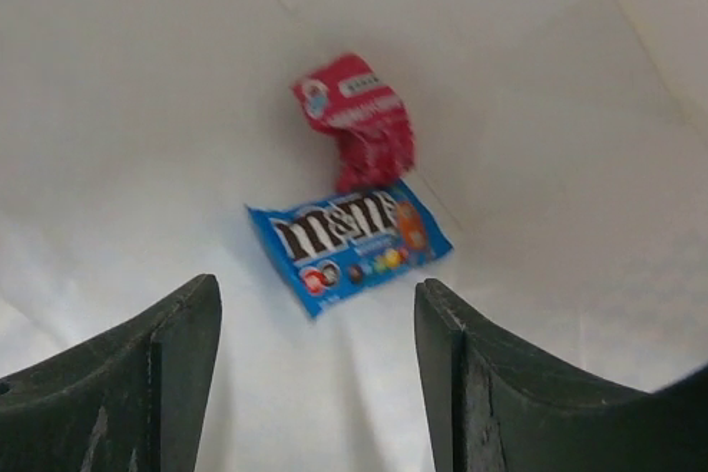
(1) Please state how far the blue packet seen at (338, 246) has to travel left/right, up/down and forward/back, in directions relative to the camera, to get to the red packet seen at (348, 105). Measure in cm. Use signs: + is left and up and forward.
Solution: (-0.6, +7.8, -0.6)
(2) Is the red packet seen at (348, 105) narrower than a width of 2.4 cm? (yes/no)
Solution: no
